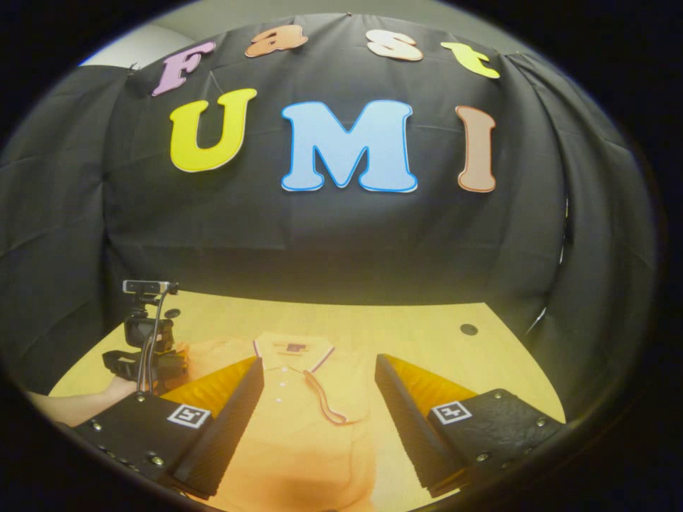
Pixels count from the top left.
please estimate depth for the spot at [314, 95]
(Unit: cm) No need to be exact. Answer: 46 cm
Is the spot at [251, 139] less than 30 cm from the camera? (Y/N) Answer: N
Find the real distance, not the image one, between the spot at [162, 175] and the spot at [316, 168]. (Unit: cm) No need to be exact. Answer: 52 cm
